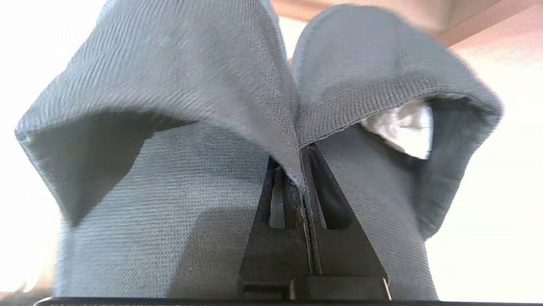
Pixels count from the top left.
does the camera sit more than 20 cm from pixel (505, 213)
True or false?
True.
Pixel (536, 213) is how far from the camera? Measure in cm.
49.1 cm, roughly.
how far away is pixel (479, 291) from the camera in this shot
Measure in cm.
47.9 cm, roughly.
